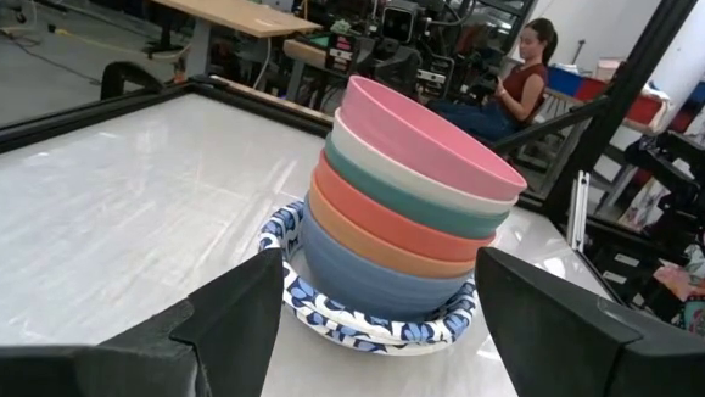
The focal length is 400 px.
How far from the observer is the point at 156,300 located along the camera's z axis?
29.7cm

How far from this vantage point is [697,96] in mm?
3574

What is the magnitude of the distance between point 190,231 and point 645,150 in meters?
1.020

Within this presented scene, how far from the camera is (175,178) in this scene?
0.467 meters

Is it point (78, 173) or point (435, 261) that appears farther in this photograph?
point (78, 173)

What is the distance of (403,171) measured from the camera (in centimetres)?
24.5

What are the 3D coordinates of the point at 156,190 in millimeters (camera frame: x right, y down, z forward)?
(-218, -9, 429)

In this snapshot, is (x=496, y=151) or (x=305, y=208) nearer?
(x=305, y=208)

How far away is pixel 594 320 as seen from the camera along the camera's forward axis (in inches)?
2.58

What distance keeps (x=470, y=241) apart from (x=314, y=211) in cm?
11.6

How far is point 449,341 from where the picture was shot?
0.286 meters

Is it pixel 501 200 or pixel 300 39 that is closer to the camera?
pixel 501 200

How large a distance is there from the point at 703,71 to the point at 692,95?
0.210 m

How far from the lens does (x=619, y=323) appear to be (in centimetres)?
6.5

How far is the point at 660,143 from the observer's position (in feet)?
3.035

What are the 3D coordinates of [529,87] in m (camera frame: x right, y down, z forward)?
(1.159, -0.733, 2.607)

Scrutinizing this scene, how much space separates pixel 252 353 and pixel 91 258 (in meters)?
0.304

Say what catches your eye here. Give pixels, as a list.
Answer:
- pink bowl (430,134)
